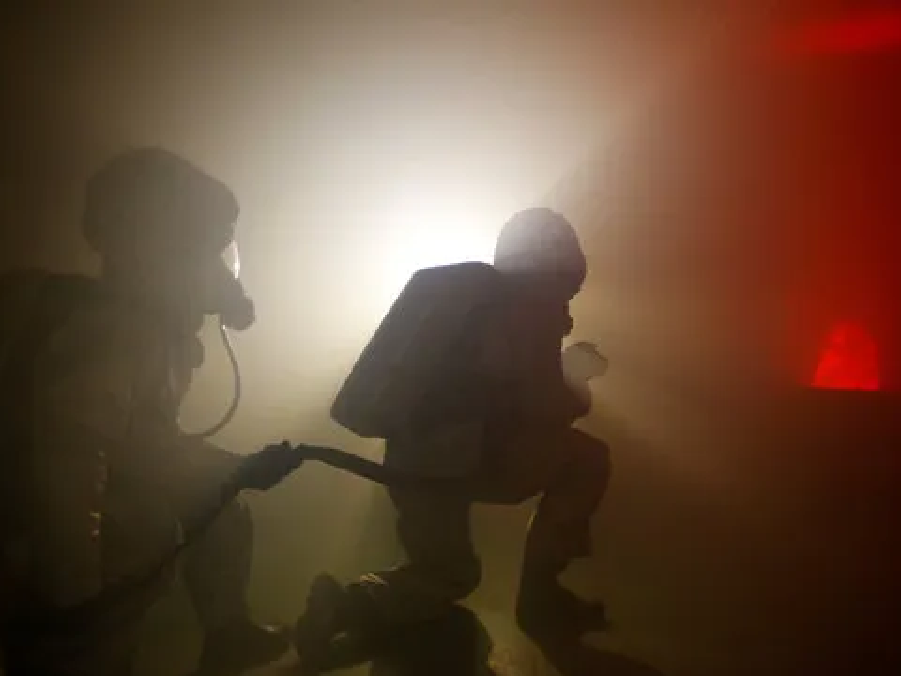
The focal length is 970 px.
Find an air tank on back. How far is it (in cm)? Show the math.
Pixel: (412, 348)
Edge pixels: (351, 430), (477, 261)
Span in pixels = √((477 − 351)² + (430 − 261)²) = 211 px
True span ≈ 46.7 cm
Distance = focal length × true span ÷ span in pixels = 970 × 46.7 ÷ 211 = 214.7 cm
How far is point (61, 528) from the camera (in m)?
1.749
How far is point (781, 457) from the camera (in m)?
3.196
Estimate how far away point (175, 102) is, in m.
2.890
